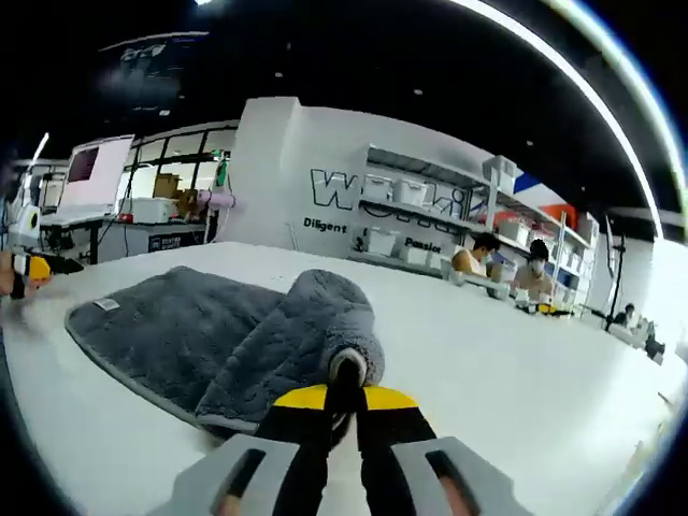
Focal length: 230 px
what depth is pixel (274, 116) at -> 217 cm
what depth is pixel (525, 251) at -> 236 cm
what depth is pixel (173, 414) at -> 11 cm
